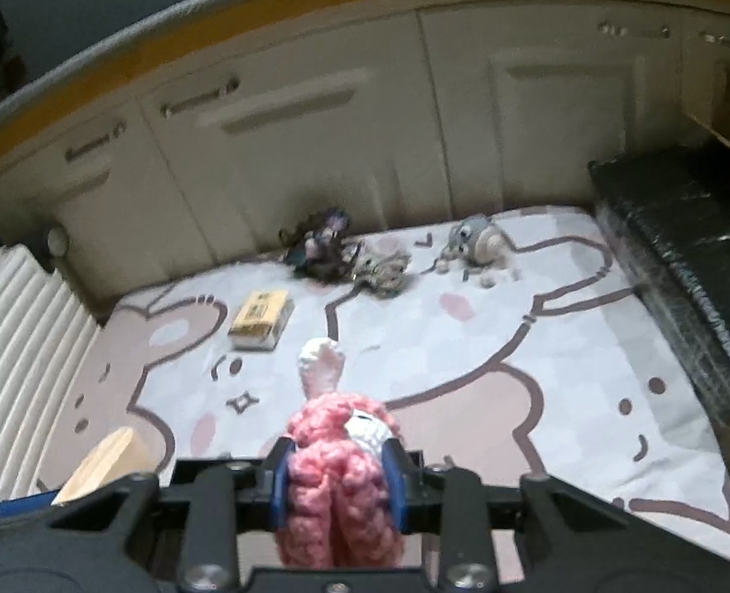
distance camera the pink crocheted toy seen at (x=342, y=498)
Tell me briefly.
The pink crocheted toy seen at (x=342, y=498) sits about 10.8 centimetres away.
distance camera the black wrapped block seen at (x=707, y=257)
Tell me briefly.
The black wrapped block seen at (x=707, y=257) sits about 34.6 centimetres away.
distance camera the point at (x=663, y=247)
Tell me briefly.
The point at (x=663, y=247) sits about 37.8 centimetres away.
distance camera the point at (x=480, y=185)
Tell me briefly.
The point at (x=480, y=185) sits about 57.2 centimetres away.
